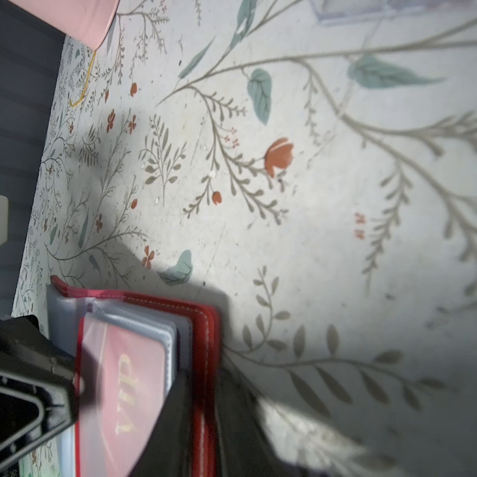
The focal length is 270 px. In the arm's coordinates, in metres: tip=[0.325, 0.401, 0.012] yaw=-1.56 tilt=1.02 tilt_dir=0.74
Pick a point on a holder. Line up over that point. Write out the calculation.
Holder: at (206, 330)
Spot straight below the gripper: (208, 386)
Gap right in the image: about 0.004 m
Gap up in the image: about 0.019 m
Image right, in the arm's axes = (cos(yaw), sin(yaw)) = (cos(-1.56), sin(-1.56)) = (0.011, -1.000)
Image up, in the arm's axes = (-sin(yaw), cos(yaw)) = (1.000, 0.011)
Move = gap right * image right + gap up * image up = 0.004 * (0.011, -1.000) + 0.019 * (1.000, 0.011) = (0.019, -0.004) m
Target = tip + move = (0.325, 0.401) + (0.019, -0.004) = (0.344, 0.397) m
Distance to move = sqrt(0.019^2 + (-0.004)^2) = 0.019 m
Lined up before moving (within 0.02 m)? 0.019 < 0.02, so yes
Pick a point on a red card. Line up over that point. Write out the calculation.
Red card: at (122, 384)
Spot straight below the gripper: (208, 386)
Gap right in the image: about -0.027 m
Gap up in the image: about -0.002 m
Image right, in the arm's axes = (cos(yaw), sin(yaw)) = (cos(-1.56), sin(-1.56)) = (0.011, -1.000)
Image up, in the arm's axes = (-sin(yaw), cos(yaw)) = (1.000, 0.011)
Move = gap right * image right + gap up * image up = -0.027 * (0.011, -1.000) + (-0.002) * (1.000, 0.011) = (-0.002, 0.027) m
Target = tip + move = (0.325, 0.401) + (-0.002, 0.027) = (0.323, 0.428) m
Distance to move = sqrt((-0.002)^2 + 0.027^2) = 0.027 m
Lined up before moving (within 0.02 m)? 0.027 >= 0.02, so no
